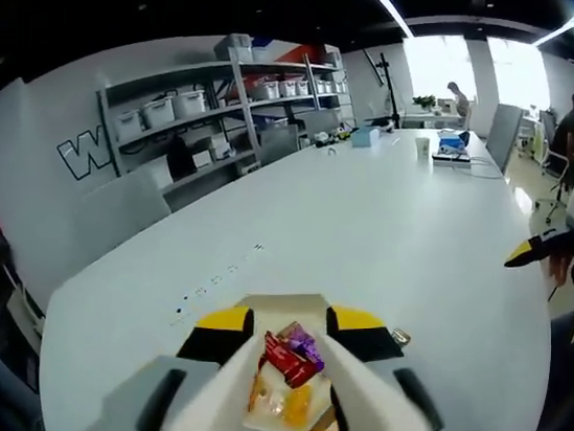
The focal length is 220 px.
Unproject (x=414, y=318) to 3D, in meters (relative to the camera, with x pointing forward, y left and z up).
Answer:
(0.238, -0.172, -0.140)

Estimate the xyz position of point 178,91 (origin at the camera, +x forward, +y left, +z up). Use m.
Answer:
(2.157, 1.335, 1.509)

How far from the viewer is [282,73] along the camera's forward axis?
314.5cm

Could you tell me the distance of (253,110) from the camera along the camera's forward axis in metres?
2.903

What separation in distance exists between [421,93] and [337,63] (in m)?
2.181

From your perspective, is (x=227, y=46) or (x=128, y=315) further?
(x=227, y=46)

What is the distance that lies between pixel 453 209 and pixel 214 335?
558 mm

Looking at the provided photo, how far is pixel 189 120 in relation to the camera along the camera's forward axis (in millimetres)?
1797

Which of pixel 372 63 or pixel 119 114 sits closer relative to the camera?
pixel 372 63

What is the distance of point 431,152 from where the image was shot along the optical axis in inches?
33.26

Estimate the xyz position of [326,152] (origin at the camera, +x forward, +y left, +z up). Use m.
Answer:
(1.242, -0.232, 0.369)

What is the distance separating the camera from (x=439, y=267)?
0.980 ft

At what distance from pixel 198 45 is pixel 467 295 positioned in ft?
11.044

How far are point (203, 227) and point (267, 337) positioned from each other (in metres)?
0.496

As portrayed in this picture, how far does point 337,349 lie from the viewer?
0.068m

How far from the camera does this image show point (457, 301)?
22.9cm

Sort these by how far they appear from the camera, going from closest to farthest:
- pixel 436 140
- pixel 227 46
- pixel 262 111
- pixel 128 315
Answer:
1. pixel 128 315
2. pixel 436 140
3. pixel 227 46
4. pixel 262 111

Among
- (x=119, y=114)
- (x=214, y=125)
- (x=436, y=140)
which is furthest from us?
(x=214, y=125)

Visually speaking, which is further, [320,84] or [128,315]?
[320,84]

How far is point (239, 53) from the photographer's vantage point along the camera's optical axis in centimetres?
205.5

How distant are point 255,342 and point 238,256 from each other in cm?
40.9

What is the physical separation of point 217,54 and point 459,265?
9.955 ft

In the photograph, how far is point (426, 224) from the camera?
1.355ft
